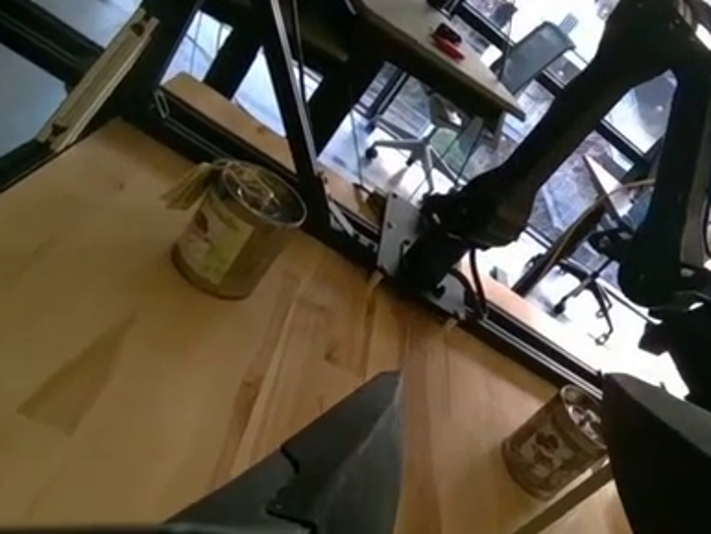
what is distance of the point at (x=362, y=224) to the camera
72.7 cm

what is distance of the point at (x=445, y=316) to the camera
71.0 cm

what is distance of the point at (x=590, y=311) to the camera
340.7 cm

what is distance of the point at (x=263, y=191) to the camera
51.7 cm

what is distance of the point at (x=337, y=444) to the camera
7.5 cm

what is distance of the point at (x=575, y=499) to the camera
44.1 cm

